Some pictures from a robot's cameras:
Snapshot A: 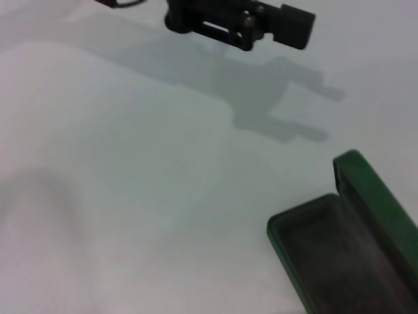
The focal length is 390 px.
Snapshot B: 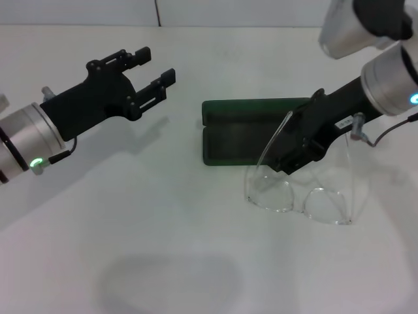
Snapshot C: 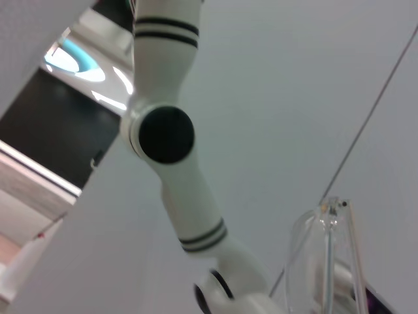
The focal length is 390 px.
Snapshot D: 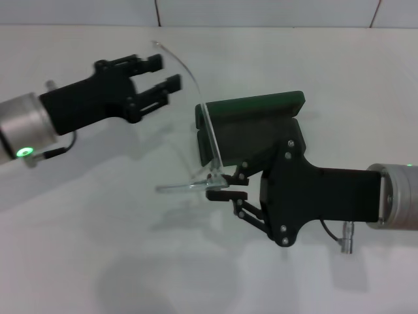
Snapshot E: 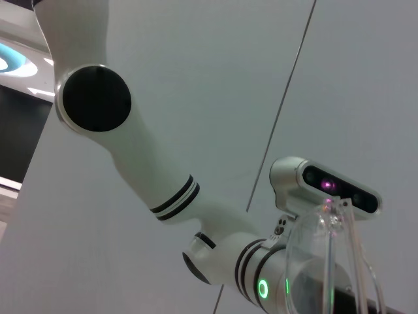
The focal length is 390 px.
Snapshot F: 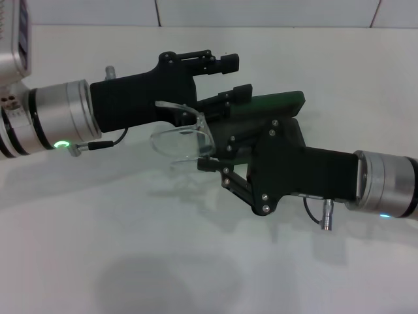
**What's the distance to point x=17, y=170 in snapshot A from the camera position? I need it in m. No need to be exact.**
Measured from the camera, point x=17, y=170 in snapshot A is 0.37 m away.

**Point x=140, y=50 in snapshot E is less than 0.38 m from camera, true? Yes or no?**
no

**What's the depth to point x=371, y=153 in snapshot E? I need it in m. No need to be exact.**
The z-distance from the camera to point x=371, y=153 in snapshot E is 0.72 m.

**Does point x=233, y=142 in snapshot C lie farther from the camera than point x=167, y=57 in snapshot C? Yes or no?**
yes

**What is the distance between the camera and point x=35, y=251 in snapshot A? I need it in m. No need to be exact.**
Relative to the camera, point x=35, y=251 in snapshot A sits at a depth of 0.32 m.

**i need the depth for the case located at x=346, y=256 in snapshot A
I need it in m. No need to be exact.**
The depth of the case located at x=346, y=256 in snapshot A is 0.30 m.

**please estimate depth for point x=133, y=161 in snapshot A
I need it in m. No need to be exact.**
Point x=133, y=161 in snapshot A has a depth from the camera of 0.37 m.

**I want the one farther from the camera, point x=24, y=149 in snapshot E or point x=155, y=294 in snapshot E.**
Between point x=24, y=149 in snapshot E and point x=155, y=294 in snapshot E, the greater distance from the camera belongs to point x=24, y=149 in snapshot E.

